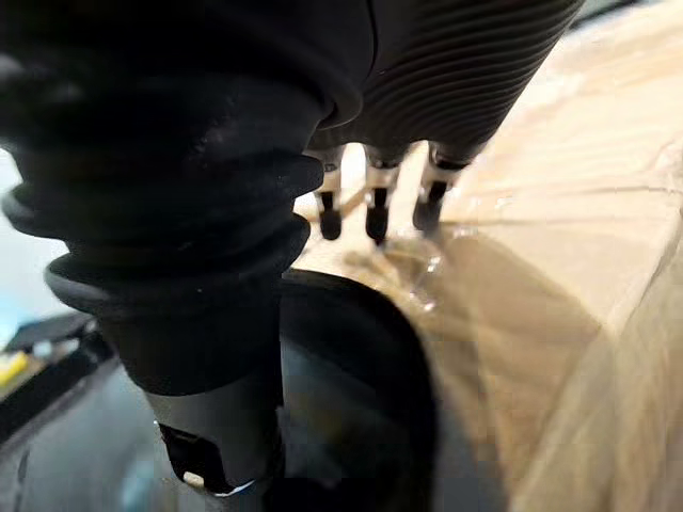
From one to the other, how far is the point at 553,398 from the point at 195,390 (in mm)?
98

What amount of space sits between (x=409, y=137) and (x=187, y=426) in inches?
3.79

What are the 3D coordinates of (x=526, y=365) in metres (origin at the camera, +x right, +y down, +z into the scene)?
(0.063, 0.032, 0.107)

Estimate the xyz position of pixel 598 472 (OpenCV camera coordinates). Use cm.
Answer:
(6.6, 5.1, 8.0)

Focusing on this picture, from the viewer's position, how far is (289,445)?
0.367 feet

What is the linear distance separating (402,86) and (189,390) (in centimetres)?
8.2

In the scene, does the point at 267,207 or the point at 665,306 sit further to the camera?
the point at 665,306

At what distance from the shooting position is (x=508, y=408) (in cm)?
10.1

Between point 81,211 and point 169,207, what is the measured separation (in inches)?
0.49

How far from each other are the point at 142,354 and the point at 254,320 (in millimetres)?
22

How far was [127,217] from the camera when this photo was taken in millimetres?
49

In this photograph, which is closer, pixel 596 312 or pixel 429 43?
pixel 429 43

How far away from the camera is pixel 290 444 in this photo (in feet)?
0.369

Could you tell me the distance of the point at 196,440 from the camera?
0.076 m

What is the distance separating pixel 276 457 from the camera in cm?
9.4

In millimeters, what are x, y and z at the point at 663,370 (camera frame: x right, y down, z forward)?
(91, 28, 89)

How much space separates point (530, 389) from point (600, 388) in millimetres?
17

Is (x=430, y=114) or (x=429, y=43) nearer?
(x=429, y=43)

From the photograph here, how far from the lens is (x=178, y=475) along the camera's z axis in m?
0.083

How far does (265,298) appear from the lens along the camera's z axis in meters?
0.067

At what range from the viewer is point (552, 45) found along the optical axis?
0.066 m
